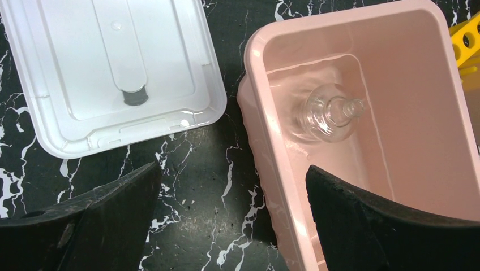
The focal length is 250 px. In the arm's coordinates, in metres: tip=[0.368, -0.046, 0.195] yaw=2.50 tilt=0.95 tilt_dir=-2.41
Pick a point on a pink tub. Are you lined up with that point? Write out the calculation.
Pink tub: pixel (266, 108)
Spot straight below the gripper: (199, 159)
Error right in the image: about 0.036 m
Error up in the image: about 0.044 m
Image right, in the arm's axes = (cos(yaw), sin(yaw)) = (cos(2.50), sin(2.50)) = (-0.801, 0.598)
Image up, in the arm's axes = (-sin(yaw), cos(yaw)) = (-0.598, -0.801)
Move = error right * image right + error up * image up = 0.036 * (-0.801, 0.598) + 0.044 * (-0.598, -0.801) = (-0.055, -0.014) m
Target = tip + move = (0.368, -0.046) + (-0.055, -0.014) = (0.313, -0.060) m
Length of the move = sqrt((-0.055)^2 + (-0.014)^2) = 0.057 m
Lined up (within 0.02 m)? 0.057 >= 0.02, so no
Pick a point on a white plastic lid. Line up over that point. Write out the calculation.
White plastic lid: pixel (113, 74)
Spot straight below the gripper: (199, 159)
Error right in the image: about -0.106 m
Error up in the image: about 0.104 m
Image right, in the arm's axes = (cos(yaw), sin(yaw)) = (cos(2.50), sin(2.50)) = (-0.801, 0.598)
Image up, in the arm's axes = (-sin(yaw), cos(yaw)) = (-0.598, -0.801)
Move = error right * image right + error up * image up = -0.106 * (-0.801, 0.598) + 0.104 * (-0.598, -0.801) = (0.023, -0.147) m
Target = tip + move = (0.368, -0.046) + (0.023, -0.147) = (0.391, -0.193) m
Length of the move = sqrt(0.023^2 + (-0.147)^2) = 0.149 m
Lined up to begin with (within 0.02 m)? 0.149 >= 0.02, so no
